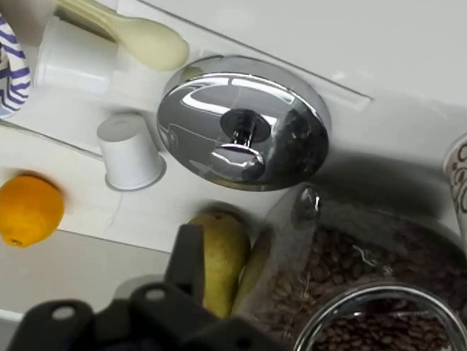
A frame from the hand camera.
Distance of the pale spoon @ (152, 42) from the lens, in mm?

335 millimetres

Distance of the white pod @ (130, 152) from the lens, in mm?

388 millimetres

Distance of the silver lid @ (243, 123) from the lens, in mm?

363 millimetres

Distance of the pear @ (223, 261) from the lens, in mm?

453 millimetres

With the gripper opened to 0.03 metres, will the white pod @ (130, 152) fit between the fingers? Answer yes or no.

no

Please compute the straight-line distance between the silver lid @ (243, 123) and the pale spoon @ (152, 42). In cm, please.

8 centimetres

